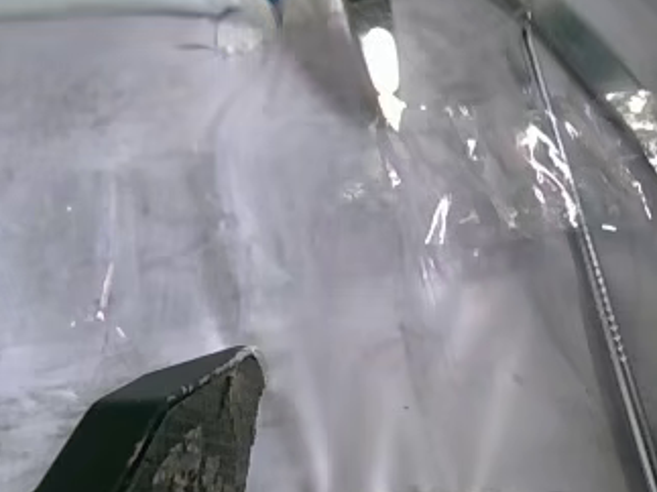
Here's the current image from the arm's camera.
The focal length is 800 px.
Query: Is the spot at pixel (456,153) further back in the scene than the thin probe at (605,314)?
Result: Yep.
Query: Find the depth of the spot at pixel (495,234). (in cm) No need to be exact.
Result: 12 centimetres, roughly.
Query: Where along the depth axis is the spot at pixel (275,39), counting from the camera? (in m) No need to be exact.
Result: Around 0.17 metres.
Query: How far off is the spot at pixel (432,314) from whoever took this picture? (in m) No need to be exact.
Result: About 0.11 metres from the camera.
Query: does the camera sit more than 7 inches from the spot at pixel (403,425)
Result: Nope.
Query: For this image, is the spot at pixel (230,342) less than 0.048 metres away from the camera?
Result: Nope.
